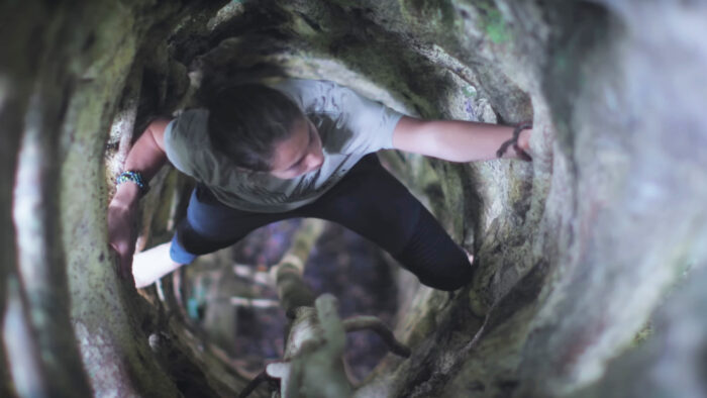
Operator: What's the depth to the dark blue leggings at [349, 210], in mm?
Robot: That's 1511mm.
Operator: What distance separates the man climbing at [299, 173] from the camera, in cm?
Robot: Roughly 122.8cm.
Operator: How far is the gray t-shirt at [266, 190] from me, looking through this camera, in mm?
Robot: It's 1348mm away.
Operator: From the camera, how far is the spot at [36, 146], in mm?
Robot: Somewhere near 912mm.
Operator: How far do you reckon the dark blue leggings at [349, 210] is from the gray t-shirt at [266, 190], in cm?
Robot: Approximately 24.6cm.
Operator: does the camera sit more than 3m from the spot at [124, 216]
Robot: no
